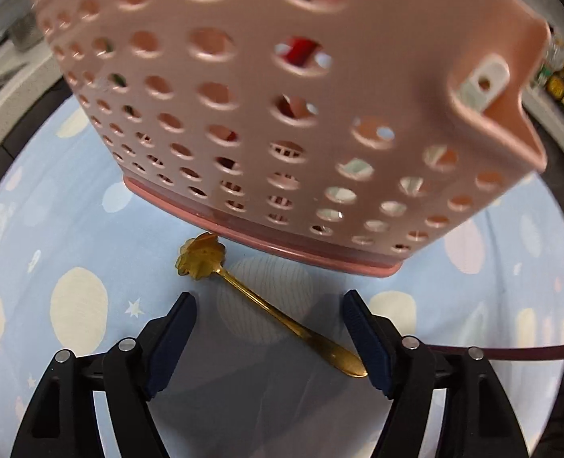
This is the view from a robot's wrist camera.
farther object (the flower-shaped bowl at x=201, y=257 | the perforated pink plastic utensil basket at x=287, y=128): the flower-shaped bowl
farther object (the blue dotted cloth at x=78, y=224 | point x=349, y=409): the blue dotted cloth at x=78, y=224
farther object (point x=155, y=406 | point x=72, y=240): point x=72, y=240
farther object (point x=285, y=289 | point x=398, y=340): point x=285, y=289
point x=320, y=375 observed depth: 10.4 centimeters
true distance the perforated pink plastic utensil basket at x=287, y=128 to the blue dotted cloth at x=78, y=224: 15.3 centimeters
distance camera to point x=416, y=330: 11.5 centimeters
range point x=285, y=289 to the flower-shaped bowl at x=201, y=257: 4.5 centimeters
